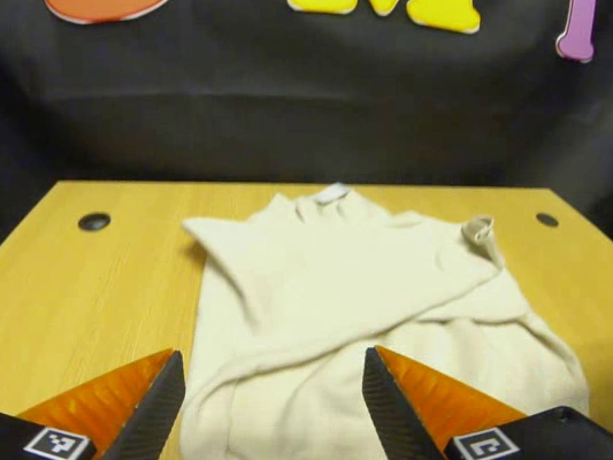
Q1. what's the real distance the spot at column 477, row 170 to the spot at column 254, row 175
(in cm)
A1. 48.5

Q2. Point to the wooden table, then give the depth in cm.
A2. column 44, row 312, 34.2 centimeters

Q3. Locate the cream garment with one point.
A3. column 343, row 335

